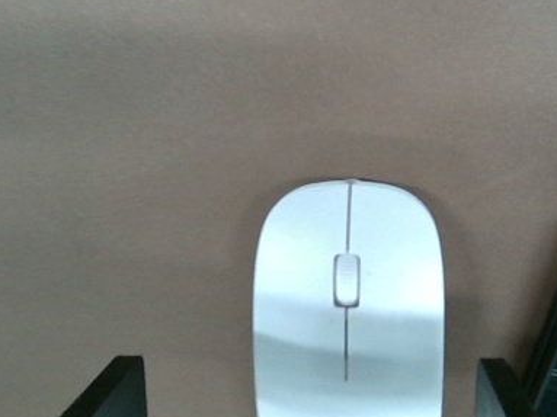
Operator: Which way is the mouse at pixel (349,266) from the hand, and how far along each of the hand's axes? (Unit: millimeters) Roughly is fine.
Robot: Right by 11 mm / up by 38 mm / back by 4 mm.
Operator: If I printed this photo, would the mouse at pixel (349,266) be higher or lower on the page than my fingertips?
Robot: Higher.
